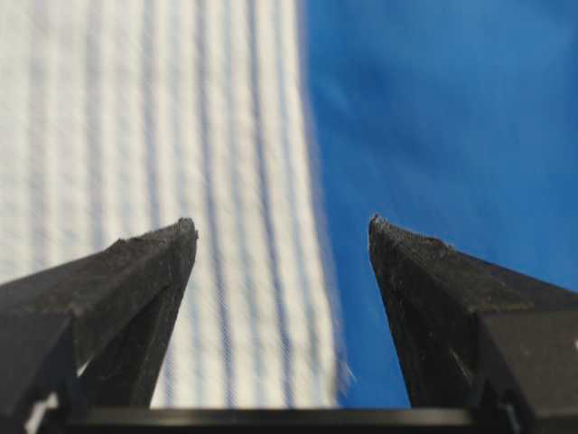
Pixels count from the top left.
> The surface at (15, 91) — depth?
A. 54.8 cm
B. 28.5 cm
B
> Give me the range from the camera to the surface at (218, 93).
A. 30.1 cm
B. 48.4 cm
A
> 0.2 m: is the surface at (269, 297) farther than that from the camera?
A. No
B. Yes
B
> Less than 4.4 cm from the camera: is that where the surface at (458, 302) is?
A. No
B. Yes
A
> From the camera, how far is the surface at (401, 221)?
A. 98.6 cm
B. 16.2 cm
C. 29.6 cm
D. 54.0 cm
C
